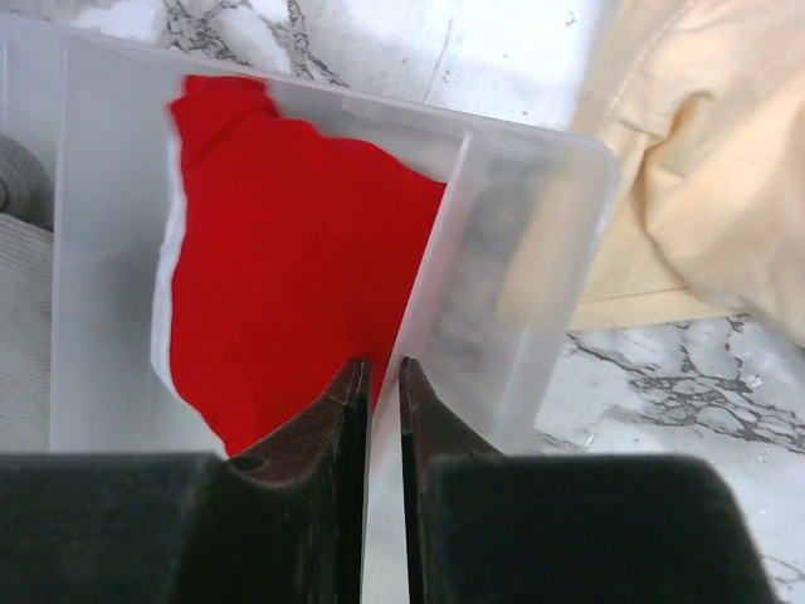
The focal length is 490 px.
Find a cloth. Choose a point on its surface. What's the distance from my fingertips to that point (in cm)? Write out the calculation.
Where the fingertips would meet: at (387, 370), depth ~ 14.9 cm
Cloth: at (297, 233), depth ~ 14.5 cm
Ahead = object depth - fingertip depth = 14.5 - 14.9 = -0.4 cm
Right of the fingertips ~ -2.6 cm
Down from the fingertips ~ -4.1 cm
Straight-line distance = sqrt(ahead**2 + right**2 + down**2) = sqrt((-0.4)**2 + (-2.6)**2 + (-4.1)**2) = 4.9 cm
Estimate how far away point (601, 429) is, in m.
0.18
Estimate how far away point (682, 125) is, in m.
0.15
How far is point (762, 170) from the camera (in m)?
0.15
